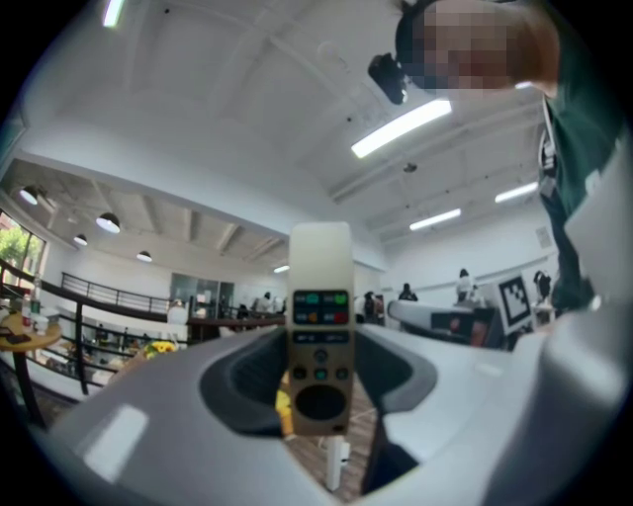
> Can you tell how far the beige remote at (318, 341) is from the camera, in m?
I'd estimate 0.10 m.
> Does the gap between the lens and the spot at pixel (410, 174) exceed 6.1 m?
no
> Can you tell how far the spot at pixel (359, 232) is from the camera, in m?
Maybe 3.76 m.
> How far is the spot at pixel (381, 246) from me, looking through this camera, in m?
Depth: 4.75 m.
